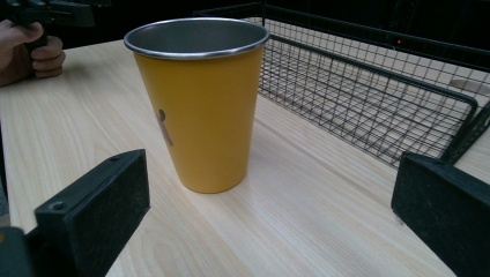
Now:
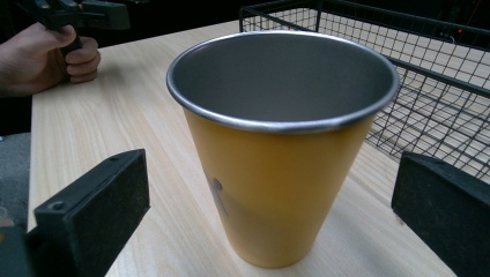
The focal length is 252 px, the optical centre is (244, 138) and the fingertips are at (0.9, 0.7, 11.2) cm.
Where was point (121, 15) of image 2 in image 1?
[87, 14]
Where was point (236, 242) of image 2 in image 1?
[185, 174]
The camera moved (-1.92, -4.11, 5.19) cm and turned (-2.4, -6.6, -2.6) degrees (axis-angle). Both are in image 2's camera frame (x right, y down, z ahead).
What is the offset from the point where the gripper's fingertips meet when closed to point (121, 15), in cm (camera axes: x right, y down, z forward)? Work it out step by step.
Same point in image 1: (87, 14)
Lens distortion: small, but the parallax is too slight for a reliable depth
Estimated depth ~ 25.4 cm
Right of the camera = (x - centre x) * depth / focal length = (121 - 244) * 25.4 / 252 = -12.4 cm
Down from the camera = (y - centre y) * depth / focal length = (15 - 138) * 25.4 / 252 = -12.4 cm
From the fingertips = (right, down, depth) - fingertips = (-12.4, -12.4, 25.4) - (0.9, 0.7, 11.2) = (-13.3, -13.1, 14.2) cm
Would closing now pinch that exact spot? no
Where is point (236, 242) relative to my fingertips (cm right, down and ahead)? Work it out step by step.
Same point in image 1: (185, 174)
Lens distortion: small
With the camera's turn undone = (185, 174) rotated by (2.4, 6.6, 2.6) degrees = (214, 161)
Disparity in y = 161 - 242 = -81 px
Pixels from centre = 161 - 138 = 23 px
Depth = (focal length * move down - pixels from centre * move ahead) / disparity = (252 * (-4.11) - 23 * 5.19) / (-81) = (-1035.72 - 119.37) / (-81) = -1155.09 / (-81) = 14.3 cm
Right of the camera = (x - centre x) * depth / focal length = (236 - 244) * 14.3 / 252 = -0.5 cm
Down from the camera = (y - centre y) * depth / focal length = (242 - 138) * 14.3 / 252 = 5.9 cm
From the fingertips = (right, down, depth) - fingertips = (-0.5, 5.9, 14.3) - (0.9, 0.7, 11.2) = (-1.4, 5.2, 3.1) cm
Would closing now pinch that exact spot? no
